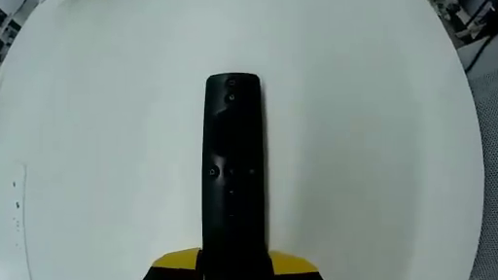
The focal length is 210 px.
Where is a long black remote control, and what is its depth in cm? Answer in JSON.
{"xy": [235, 258], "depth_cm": 10.3}
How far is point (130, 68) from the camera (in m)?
0.17
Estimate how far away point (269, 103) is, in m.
0.14
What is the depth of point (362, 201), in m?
0.12
